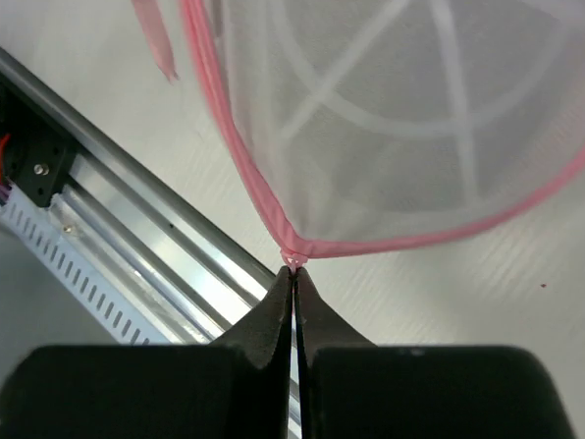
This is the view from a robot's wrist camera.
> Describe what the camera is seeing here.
A dark gripper is at the pink edge of a sheer whitish fabric item over a pale surface, with metal rails along the left side.
> Give me the depth of the surface at (350, 309). [m] Format: JSON
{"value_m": 0.234}
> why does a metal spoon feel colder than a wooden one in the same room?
Metal conducts heat away from your hand faster than wood does.
> From where the camera stands, is the surface at (388, 0) or the metal rail at (132, 232) closer? Format: JSON
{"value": "surface at (388, 0)"}
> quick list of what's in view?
gripper fingers, sheer fabric with pink trim, pale surface, metal rails, slotted strip, black part with a screw
> The surface at (172, 16) and the surface at (63, 155): which one is nearer to the camera? Format: JSON
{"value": "surface at (172, 16)"}
> Is it more than 0.1 metres from the camera to the surface at (446, 297)? Format: JSON
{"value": true}
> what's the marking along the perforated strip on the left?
a row of small dark slots
